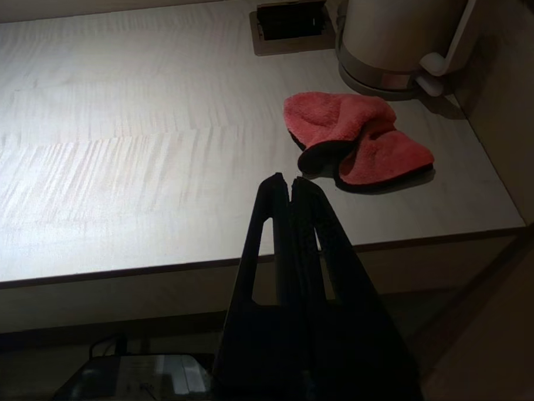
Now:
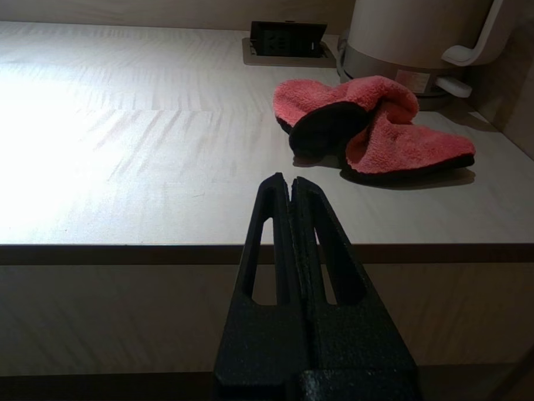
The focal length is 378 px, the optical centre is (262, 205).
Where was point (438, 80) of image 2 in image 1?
[417, 78]
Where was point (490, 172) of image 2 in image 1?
[447, 169]
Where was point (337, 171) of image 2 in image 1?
[333, 180]
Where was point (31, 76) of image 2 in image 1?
[87, 99]
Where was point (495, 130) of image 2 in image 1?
[463, 116]
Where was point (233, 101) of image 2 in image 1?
[251, 109]
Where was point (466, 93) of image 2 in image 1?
[438, 92]
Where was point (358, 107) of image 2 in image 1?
[346, 141]
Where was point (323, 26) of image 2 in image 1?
[323, 1]
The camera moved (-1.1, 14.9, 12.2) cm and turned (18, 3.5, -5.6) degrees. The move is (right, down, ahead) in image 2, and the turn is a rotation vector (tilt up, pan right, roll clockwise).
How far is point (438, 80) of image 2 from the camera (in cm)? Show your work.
Match in image 1: (417, 78)
Lens distortion: small
Without the rotation = (417, 78) rotated by (-18, -3.5, 5.6) degrees = (389, 216)
Shift in y = 216 - 80 = 136 px
Pixels from centre = 216 - 205 = 11 px
Depth = (focal length × move down - pixels from centre × move ahead) / shift = (378 × 14.9 - 11 × 12.2) / 136 = (5632.2 - 134.2) / 136 = 5498 / 136 = 40.4 cm
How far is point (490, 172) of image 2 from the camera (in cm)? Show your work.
Match in image 1: (447, 169)
Lens distortion: small
Without the rotation = (447, 169) rotated by (-18, -3.5, 5.6) degrees = (420, 306)
Shift in y = 306 - 172 = 134 px
Pixels from centre = 306 - 205 = 101 px
Depth = (focal length × move down - pixels from centre × move ahead) / shift = (378 × 14.9 - 101 × 12.2) / 134 = (5632.2 - 1232.2) / 134 = 4400 / 134 = 32.8 cm
